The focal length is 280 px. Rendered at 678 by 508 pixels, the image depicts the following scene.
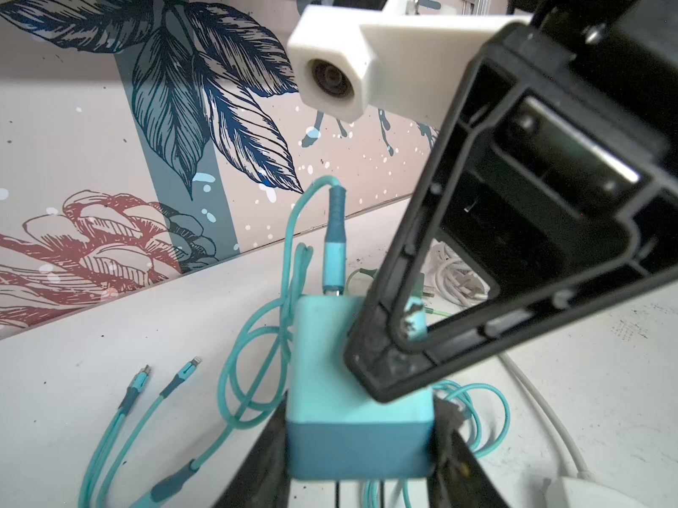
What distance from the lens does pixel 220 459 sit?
0.708ft

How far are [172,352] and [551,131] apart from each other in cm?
33.7

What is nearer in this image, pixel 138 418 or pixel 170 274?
pixel 138 418

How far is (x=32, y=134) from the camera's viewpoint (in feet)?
1.012

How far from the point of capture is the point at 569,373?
0.269 meters

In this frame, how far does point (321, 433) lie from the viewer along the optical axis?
0.075 metres

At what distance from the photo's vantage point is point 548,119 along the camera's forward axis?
0.058 meters

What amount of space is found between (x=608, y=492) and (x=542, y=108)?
231 mm

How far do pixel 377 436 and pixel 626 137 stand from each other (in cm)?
8.4

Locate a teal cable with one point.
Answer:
(334, 237)

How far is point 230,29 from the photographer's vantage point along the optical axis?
14.80 inches

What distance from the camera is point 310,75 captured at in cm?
11.7

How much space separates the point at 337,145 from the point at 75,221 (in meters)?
0.393

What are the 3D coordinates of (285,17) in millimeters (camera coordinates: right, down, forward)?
(-76, -317, 409)

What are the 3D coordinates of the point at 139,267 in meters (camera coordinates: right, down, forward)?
(-0.270, 0.017, 0.407)

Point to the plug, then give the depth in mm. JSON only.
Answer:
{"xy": [321, 377], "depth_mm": 79}

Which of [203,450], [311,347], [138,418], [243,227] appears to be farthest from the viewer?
[243,227]

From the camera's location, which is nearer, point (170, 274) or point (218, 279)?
point (218, 279)

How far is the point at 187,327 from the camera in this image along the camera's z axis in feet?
1.060
